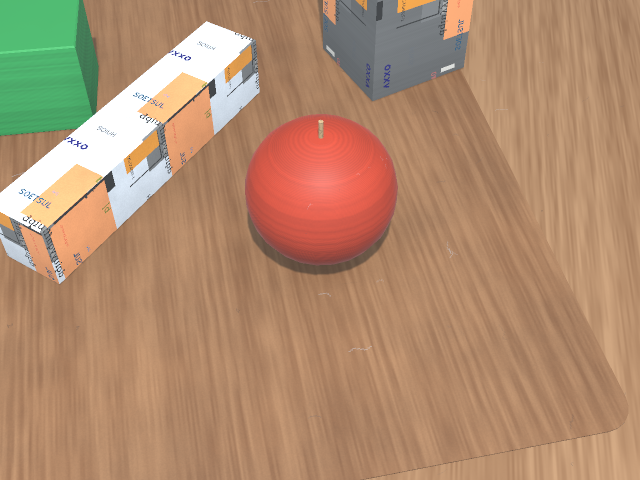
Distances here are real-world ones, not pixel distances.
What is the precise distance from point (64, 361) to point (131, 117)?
144mm

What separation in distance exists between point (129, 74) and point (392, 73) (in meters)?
0.177

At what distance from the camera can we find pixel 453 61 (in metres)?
0.586

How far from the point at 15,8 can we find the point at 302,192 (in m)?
0.238

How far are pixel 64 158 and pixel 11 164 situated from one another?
77 mm

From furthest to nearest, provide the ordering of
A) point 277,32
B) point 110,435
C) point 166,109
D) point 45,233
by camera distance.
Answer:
point 277,32 > point 166,109 > point 45,233 > point 110,435

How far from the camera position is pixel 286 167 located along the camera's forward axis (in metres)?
0.433

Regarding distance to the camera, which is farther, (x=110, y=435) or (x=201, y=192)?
(x=201, y=192)

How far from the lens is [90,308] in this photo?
1.517 ft

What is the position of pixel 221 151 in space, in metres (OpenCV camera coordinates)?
(-0.061, -0.054, 0.542)

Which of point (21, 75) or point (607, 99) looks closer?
point (21, 75)

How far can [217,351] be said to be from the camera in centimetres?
44.4

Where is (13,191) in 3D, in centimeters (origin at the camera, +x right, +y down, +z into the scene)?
(-16.0, -2.5, 46.0)

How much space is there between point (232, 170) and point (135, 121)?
6.7 cm

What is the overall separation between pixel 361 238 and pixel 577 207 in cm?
14.5

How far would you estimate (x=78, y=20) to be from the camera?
53.3cm

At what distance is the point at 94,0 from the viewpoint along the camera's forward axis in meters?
0.652

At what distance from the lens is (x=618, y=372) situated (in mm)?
435

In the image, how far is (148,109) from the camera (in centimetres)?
50.4

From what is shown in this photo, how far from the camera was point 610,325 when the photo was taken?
45.4cm

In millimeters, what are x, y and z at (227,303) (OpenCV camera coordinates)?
(-49, 33, 464)

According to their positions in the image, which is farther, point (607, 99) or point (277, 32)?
point (277, 32)

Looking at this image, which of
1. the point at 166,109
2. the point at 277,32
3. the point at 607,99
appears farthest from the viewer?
the point at 277,32
